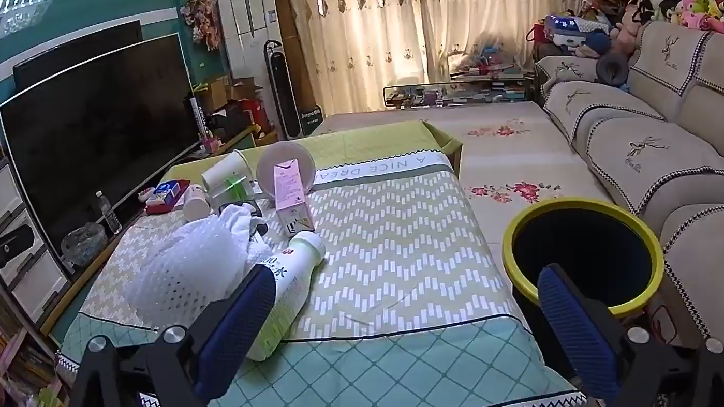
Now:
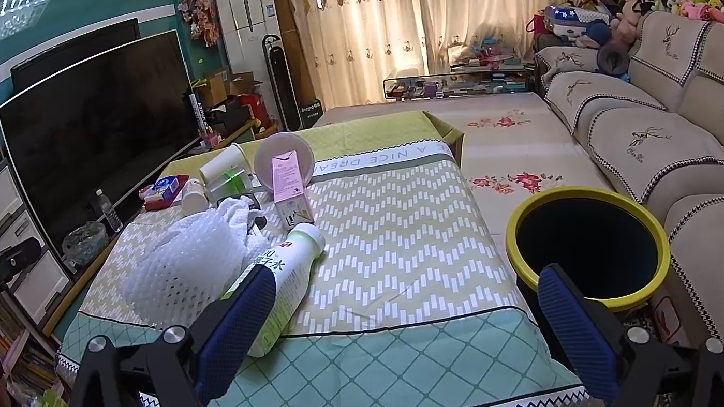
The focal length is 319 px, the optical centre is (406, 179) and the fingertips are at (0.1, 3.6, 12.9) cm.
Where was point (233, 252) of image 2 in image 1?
[235, 258]
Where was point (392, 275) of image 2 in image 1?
[391, 283]
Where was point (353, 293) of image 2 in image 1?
[352, 300]
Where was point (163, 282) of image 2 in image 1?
[166, 286]
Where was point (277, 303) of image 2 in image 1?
[278, 307]
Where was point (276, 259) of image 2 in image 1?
[278, 266]
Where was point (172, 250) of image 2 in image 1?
[175, 255]
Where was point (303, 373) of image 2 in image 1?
[303, 376]
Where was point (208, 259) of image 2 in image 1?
[210, 265]
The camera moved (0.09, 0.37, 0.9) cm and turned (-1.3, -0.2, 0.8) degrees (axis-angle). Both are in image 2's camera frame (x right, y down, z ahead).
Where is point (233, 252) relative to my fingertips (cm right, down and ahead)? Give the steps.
In image 1: (235, 258)
Lens distortion: too large to triangulate
Estimated depth ~ 28.1 cm
Right of the camera ~ -17.4 cm
Down from the camera ~ 7.4 cm
From the fingertips = (right, down, depth) - fingertips = (-17.4, 7.4, 28.1) - (0.1, 3.6, 12.9) = (-17.5, 3.8, 15.2) cm
Between the fingers? no
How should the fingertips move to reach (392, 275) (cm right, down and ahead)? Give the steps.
In image 1: (391, 283)
Lens distortion: small
Corrected for the turn = (391, 283) rotated by (1.3, 0.2, -0.8) degrees = (394, 275)
Disparity in x = 394 - 392 = 2 px, too small to triangulate
Estimated depth ~ 30.6 cm
Right of the camera ~ -1.4 cm
Down from the camera ~ 9.5 cm
From the fingertips = (right, down, depth) - fingertips = (-1.4, 9.5, 30.6) - (0.1, 3.6, 12.9) = (-1.5, 5.9, 17.7) cm
Between the fingers? no
